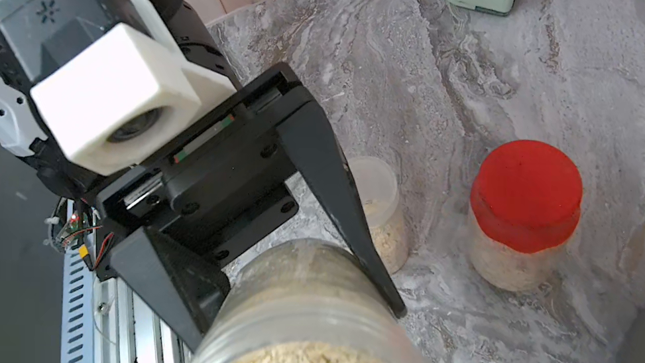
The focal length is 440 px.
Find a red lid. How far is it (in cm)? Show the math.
Position in the image: (525, 191)
Edges: (504, 244), (553, 147)
Span in pixels = sqrt((553 - 504)**2 + (244 - 147)**2) = 109 px
True span ~ 7.1 cm
Depth = focal length * true span / span in pixels = 440 * 7.1 / 109 = 28.7 cm
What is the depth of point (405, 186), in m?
0.471
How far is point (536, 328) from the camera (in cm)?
37.4
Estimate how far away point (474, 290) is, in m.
0.402
